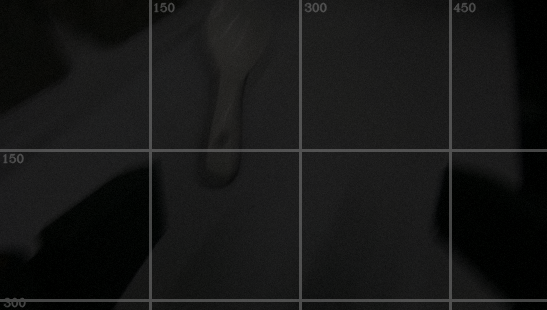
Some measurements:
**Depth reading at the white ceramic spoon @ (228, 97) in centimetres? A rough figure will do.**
about 16 cm

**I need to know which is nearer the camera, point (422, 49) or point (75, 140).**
point (75, 140)

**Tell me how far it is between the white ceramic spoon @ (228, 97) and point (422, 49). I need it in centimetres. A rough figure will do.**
about 18 cm

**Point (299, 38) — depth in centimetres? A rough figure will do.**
about 22 cm

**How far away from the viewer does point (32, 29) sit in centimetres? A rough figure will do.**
about 14 cm

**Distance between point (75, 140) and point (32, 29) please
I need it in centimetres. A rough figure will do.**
about 6 cm

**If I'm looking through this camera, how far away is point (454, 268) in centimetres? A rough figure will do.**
about 13 cm

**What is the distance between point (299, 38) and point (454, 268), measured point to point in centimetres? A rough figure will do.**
about 18 cm

